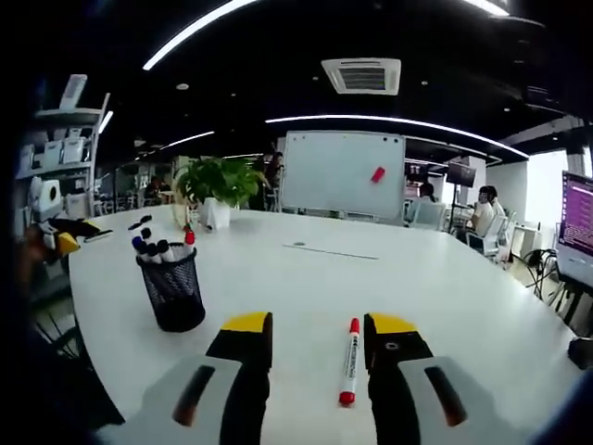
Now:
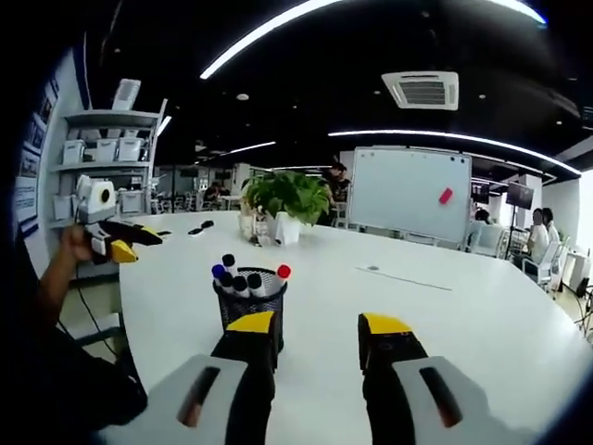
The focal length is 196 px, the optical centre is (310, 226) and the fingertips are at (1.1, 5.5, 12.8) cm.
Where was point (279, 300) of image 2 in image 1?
[190, 265]
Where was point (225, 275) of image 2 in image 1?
[142, 244]
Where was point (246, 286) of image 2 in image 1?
[157, 252]
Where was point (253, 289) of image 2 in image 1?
[163, 254]
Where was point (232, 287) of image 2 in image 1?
[146, 254]
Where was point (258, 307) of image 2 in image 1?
[168, 270]
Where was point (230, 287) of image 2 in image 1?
[145, 255]
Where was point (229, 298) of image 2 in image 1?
[148, 268]
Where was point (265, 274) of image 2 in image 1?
[180, 245]
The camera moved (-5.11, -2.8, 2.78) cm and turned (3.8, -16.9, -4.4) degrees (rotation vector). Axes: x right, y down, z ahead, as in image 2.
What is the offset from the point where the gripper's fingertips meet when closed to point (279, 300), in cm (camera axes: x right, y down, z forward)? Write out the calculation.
Same point in image 1: (190, 265)
Lens distortion: noticeable, but triangulation still works here
Corrected for the turn = (190, 265) rotated by (-3.8, 16.9, 4.4) degrees = (255, 267)
Parallax in y = 267 - 300 = -33 px
Pixels from centre = 267 - 226 = 41 px
Depth = (focal length * move down - pixels from centre * move ahead) / parallax = (196 * (-2.8) - 41 * 2.78) / (-33) = (-548.8 - 113.98) / (-33) = -662.78 / (-33) = 20.1 cm
Right of the camera ≈ -3.4 cm
Down from the camera ≈ 8.1 cm
From the fingertips = (right, down, depth) - fingertips = (-3.4, 8.1, 20.1) - (1.1, 5.5, 12.8) = (-4.5, 2.6, 7.3) cm
Between the fingers? no
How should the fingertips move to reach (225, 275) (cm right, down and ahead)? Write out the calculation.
Same point in image 1: (142, 244)
Lens distortion: too large to triangulate
Depth ≈ 16.8 cm
Right of the camera ≈ -8.0 cm
Down from the camera ≈ 4.6 cm
From the fingertips = (right, down, depth) - fingertips = (-8.0, 4.6, 16.8) - (1.1, 5.5, 12.8) = (-9.1, -0.9, 4.0) cm
Between the fingers? no
